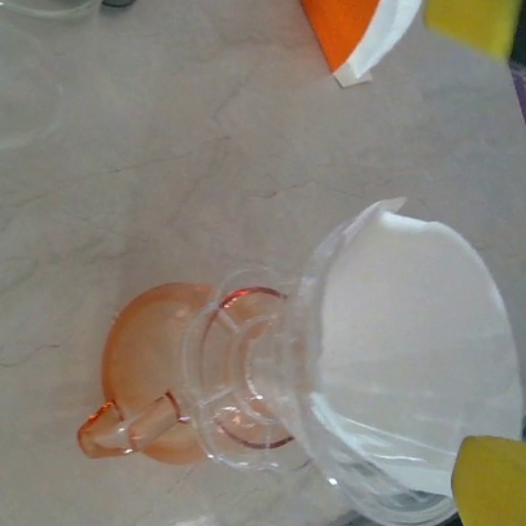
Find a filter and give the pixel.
(410, 337)
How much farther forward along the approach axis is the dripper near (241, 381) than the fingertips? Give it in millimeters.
About 112 mm.
